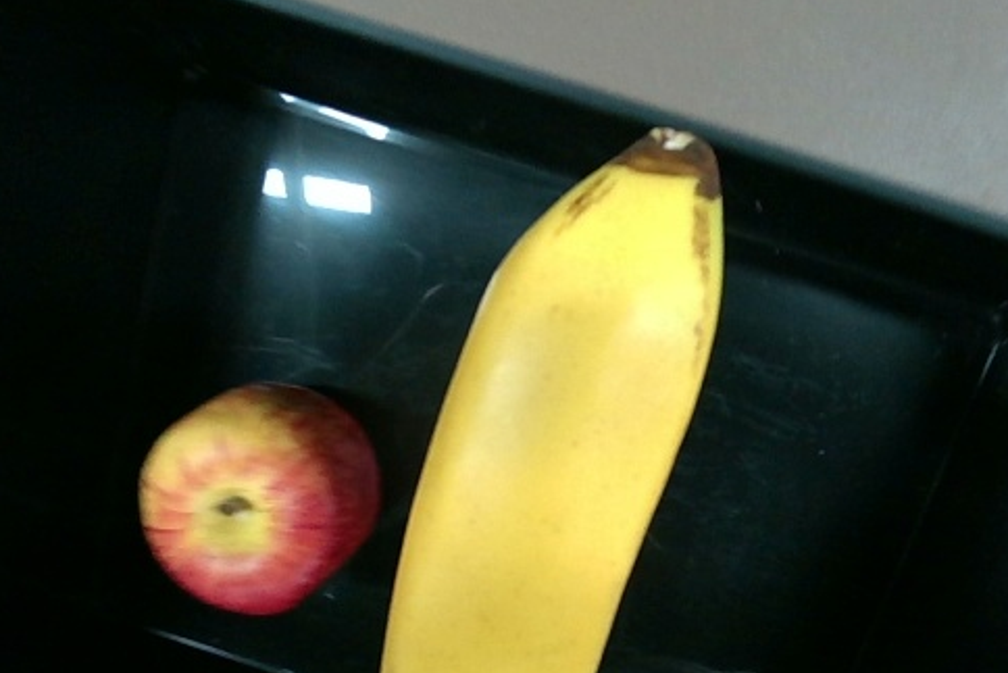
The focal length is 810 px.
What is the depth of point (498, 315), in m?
0.115
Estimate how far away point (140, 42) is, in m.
0.253
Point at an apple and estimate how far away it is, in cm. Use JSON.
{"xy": [261, 486], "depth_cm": 24.2}
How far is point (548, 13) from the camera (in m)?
0.266
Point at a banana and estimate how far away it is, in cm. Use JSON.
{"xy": [565, 413], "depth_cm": 11.2}
